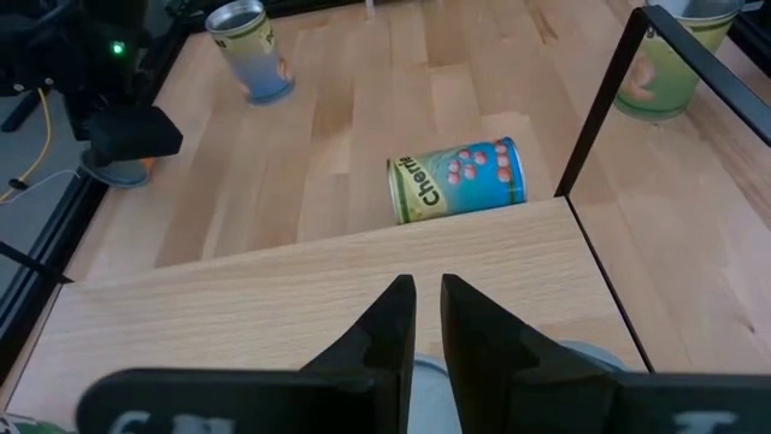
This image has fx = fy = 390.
In the photo, the grey-lidded can at column 239, row 28 is found to the left of the gripper.
For the fingertips to be even with the grey-lidded can at column 239, row 28, the arm must advance 361mm.
